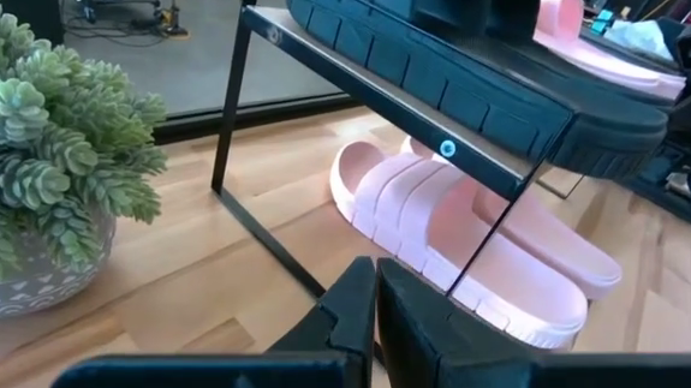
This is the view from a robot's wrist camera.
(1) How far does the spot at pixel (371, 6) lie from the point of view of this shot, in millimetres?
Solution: 205
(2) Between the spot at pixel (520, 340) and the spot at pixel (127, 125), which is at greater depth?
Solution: spot at pixel (520, 340)
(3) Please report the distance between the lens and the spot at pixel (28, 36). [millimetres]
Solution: 176
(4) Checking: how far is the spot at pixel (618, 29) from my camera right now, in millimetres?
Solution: 1013
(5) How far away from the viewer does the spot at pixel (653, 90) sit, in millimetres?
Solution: 453
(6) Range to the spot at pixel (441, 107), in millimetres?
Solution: 202
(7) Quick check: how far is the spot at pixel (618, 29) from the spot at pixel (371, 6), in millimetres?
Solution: 1109
